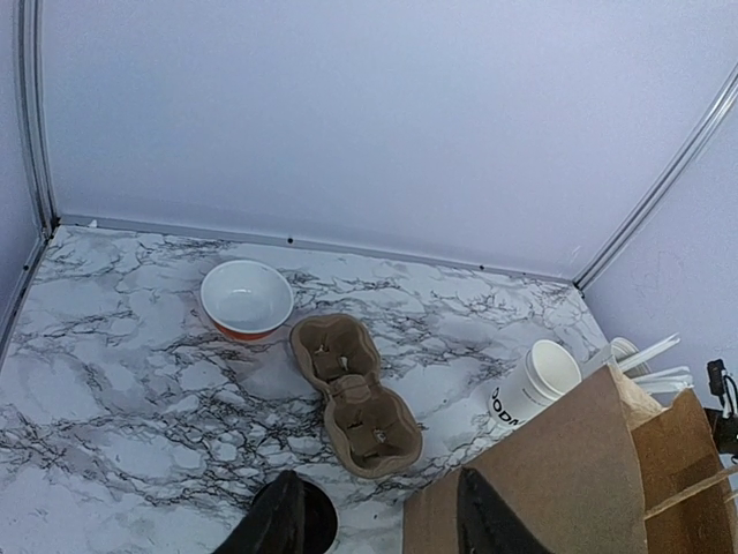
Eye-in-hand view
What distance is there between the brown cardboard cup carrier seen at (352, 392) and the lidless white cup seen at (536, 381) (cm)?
23.1 cm.
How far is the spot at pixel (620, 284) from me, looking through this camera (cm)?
84.9 cm.
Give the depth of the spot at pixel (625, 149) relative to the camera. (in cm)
65.2 cm.
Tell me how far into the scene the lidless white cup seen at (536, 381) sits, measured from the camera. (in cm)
45.3 cm.
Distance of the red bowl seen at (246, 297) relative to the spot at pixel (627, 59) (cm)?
73.3 cm.
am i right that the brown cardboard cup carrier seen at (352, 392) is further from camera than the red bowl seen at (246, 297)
No.
